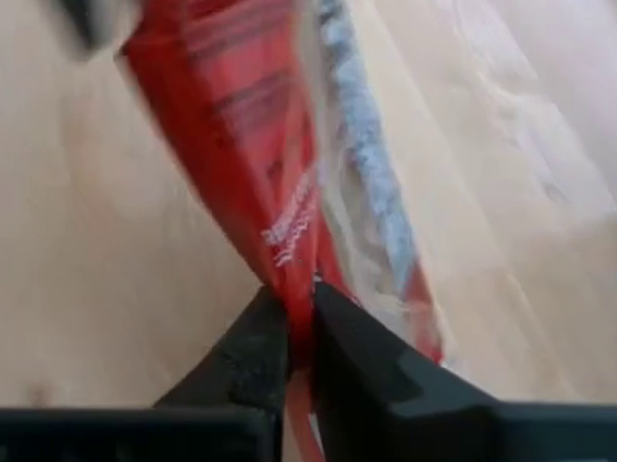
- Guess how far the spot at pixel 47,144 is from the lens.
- 7 inches
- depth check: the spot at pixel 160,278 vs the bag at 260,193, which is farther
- the spot at pixel 160,278
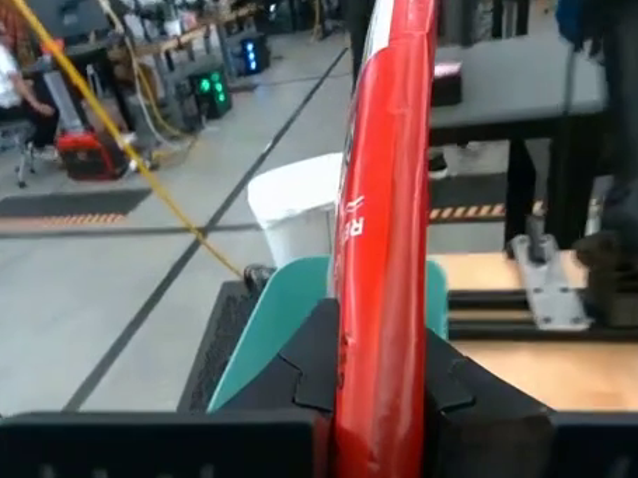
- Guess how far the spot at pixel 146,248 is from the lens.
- 102 inches
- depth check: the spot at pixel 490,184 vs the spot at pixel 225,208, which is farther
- the spot at pixel 225,208
